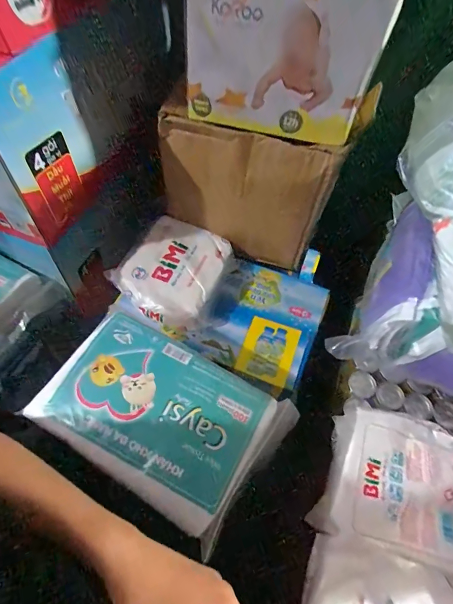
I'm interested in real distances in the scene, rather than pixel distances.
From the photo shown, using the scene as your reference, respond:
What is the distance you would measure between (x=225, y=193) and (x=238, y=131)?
0.110 m

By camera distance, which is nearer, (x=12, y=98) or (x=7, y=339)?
(x=12, y=98)

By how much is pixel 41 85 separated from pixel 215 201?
30.3 centimetres

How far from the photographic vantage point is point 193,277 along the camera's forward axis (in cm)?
67.3

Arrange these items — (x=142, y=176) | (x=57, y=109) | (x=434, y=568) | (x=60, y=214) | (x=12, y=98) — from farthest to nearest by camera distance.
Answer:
(x=142, y=176) → (x=60, y=214) → (x=57, y=109) → (x=12, y=98) → (x=434, y=568)

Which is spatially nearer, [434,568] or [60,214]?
[434,568]

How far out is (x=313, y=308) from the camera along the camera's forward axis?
710mm

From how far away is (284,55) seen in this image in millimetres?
478

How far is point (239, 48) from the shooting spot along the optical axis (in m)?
0.475

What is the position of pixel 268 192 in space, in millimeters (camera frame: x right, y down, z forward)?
(70, -180, 602)

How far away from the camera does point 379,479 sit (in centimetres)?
45.3

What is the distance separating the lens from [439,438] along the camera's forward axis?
49.3 centimetres

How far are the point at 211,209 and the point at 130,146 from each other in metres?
0.174

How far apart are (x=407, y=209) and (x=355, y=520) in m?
0.545

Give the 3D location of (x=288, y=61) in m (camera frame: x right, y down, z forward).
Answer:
(0.080, -0.313, 0.484)

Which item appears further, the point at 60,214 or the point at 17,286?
the point at 17,286

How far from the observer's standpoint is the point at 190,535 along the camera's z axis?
1.375ft

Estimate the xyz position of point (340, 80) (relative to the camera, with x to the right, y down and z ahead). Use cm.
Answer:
(15.0, -29.1, 48.7)

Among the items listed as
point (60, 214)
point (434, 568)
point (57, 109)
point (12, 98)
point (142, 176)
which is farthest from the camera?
point (142, 176)

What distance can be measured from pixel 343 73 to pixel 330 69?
0.019 m

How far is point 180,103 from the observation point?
545 millimetres

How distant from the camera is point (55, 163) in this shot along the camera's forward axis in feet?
1.827

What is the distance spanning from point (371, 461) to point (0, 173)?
63.2 cm
